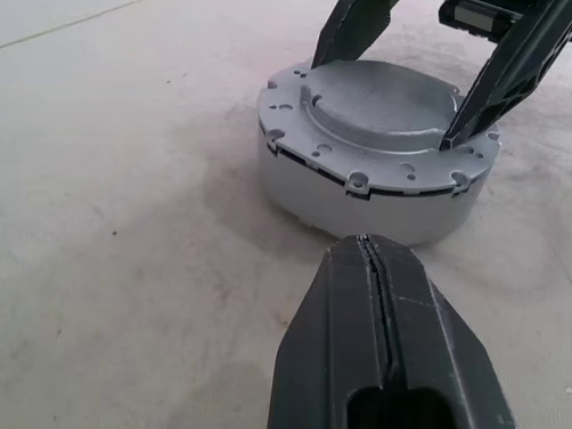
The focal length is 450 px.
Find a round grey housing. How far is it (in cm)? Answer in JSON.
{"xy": [350, 159], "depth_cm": 15.3}
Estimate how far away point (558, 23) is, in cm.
15.9
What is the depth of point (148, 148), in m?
0.199
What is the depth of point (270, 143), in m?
0.159
